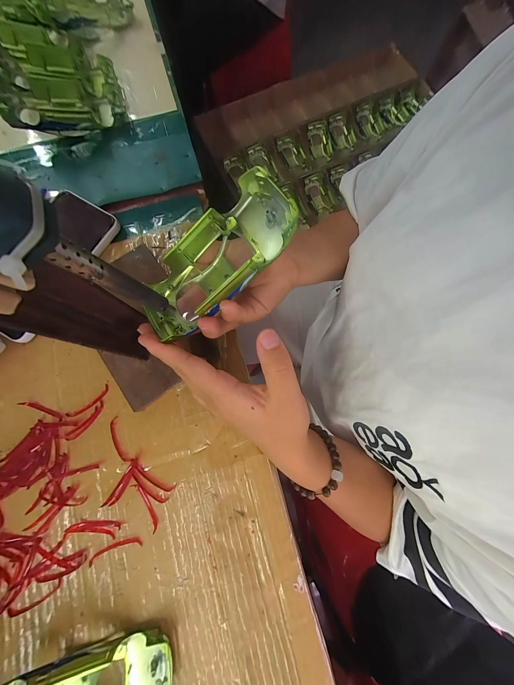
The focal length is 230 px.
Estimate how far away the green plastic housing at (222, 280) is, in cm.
17.6
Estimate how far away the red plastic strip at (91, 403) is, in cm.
22.6
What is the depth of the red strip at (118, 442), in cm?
22.0
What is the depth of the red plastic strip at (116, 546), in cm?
20.0
